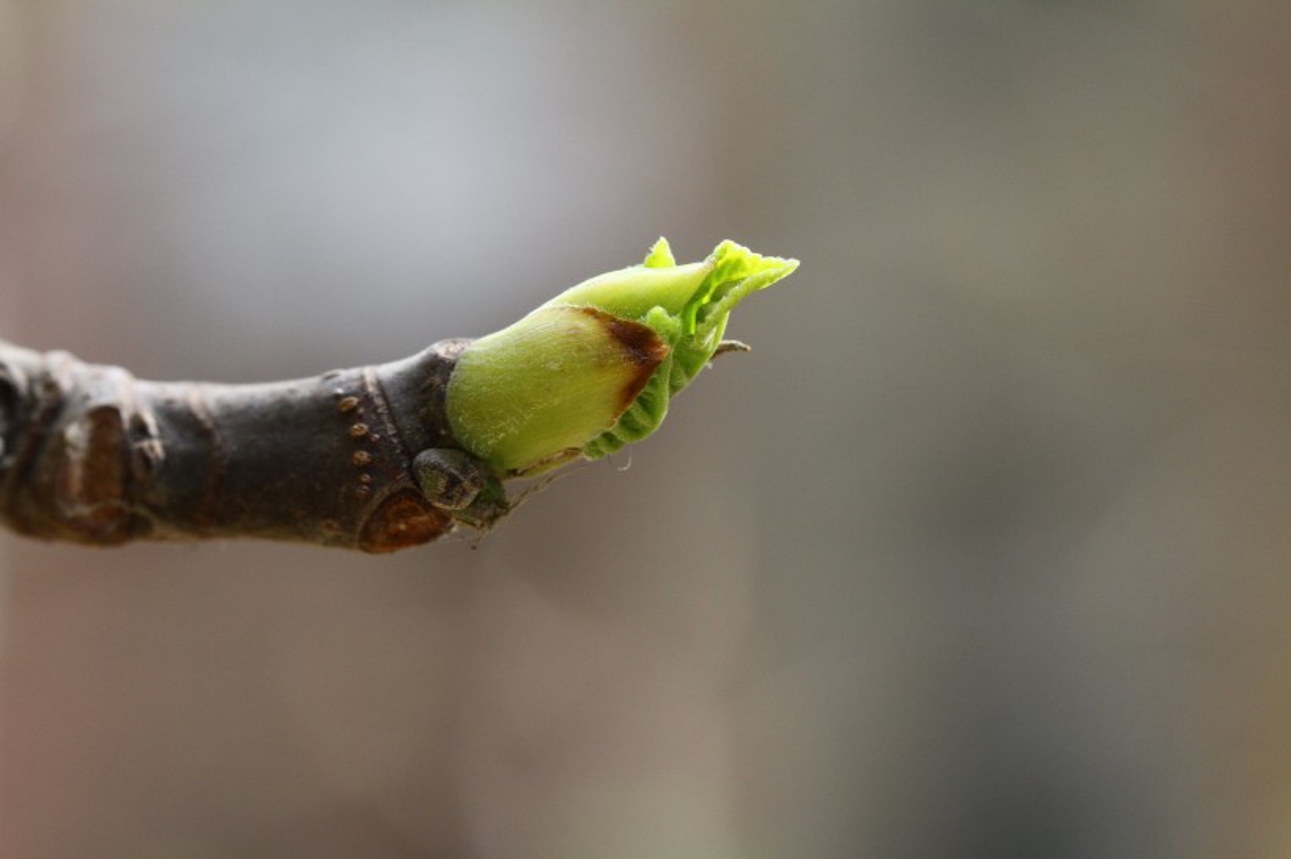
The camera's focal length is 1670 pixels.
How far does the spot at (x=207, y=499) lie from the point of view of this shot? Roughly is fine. Maybe 106 mm.
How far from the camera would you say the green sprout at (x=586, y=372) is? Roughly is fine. About 90 mm from the camera.
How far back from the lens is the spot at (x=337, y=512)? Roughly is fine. 101 mm.
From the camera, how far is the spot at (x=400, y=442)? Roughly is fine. The depth is 99 mm.
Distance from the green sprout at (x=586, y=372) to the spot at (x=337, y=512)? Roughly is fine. About 20 mm apart.
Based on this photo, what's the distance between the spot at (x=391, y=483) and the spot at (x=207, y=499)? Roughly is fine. Best guess: 15 mm.
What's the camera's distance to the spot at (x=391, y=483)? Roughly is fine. Depth: 98 mm.
